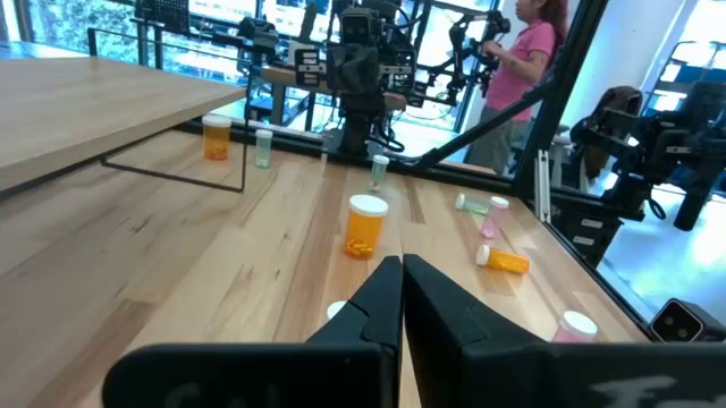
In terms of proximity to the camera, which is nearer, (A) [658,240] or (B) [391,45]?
(B) [391,45]

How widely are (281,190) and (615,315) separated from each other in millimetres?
474

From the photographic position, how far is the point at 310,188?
0.596m

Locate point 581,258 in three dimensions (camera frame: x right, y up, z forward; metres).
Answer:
(0.328, -0.079, 0.559)

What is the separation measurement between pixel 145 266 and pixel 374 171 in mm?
379

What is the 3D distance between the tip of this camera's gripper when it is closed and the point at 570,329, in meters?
0.258

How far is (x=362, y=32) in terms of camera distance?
1.796 feet

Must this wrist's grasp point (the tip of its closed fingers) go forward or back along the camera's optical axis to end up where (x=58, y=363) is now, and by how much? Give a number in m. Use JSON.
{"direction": "forward", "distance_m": 0.135}

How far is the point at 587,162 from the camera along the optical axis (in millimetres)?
2230

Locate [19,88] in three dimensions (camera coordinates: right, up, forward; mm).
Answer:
(-265, 91, 278)

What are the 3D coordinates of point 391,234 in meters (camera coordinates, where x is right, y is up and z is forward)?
(0.035, -0.037, 0.509)

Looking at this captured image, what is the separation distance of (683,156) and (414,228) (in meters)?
0.591

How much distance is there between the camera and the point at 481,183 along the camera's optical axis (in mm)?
769

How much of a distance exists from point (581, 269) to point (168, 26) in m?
4.155

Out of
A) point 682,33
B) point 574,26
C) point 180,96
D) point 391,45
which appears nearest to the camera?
point 180,96

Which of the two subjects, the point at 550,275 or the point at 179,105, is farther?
the point at 550,275

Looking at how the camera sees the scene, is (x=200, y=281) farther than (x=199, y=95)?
No

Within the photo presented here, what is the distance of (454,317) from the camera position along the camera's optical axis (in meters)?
0.067

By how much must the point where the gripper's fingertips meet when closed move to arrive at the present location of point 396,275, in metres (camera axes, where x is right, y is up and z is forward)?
(-0.003, 0.002, -0.021)

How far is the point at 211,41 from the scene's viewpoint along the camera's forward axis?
3.596m

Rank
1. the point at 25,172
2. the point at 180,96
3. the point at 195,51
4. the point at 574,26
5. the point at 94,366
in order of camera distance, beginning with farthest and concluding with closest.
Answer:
the point at 195,51, the point at 574,26, the point at 180,96, the point at 94,366, the point at 25,172

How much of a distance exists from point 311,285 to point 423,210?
0.948ft

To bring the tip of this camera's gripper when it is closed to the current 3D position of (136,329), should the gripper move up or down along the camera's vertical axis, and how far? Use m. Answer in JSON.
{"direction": "down", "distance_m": 0.075}

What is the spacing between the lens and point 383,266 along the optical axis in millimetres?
97

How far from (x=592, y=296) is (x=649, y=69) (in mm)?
3757

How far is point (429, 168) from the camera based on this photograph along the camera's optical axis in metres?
0.768

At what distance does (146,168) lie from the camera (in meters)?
0.541
